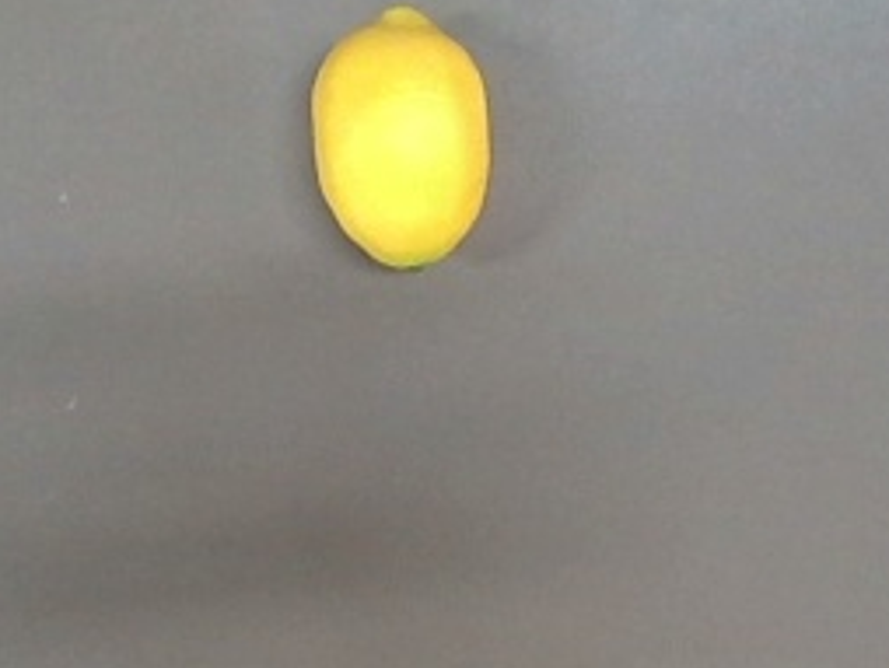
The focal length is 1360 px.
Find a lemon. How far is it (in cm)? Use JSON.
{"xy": [404, 155], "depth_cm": 46.1}
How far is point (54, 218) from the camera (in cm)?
53.0
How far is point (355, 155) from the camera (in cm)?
46.4
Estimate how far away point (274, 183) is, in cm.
52.4
